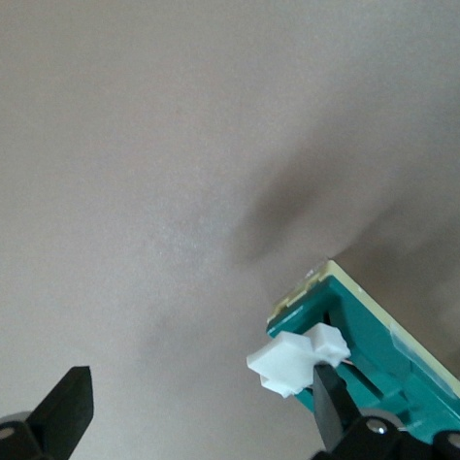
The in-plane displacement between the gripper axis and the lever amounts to 38 mm right and 11 mm up.
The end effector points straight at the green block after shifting 79 mm right and 5 mm up.
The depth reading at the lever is 151 mm.
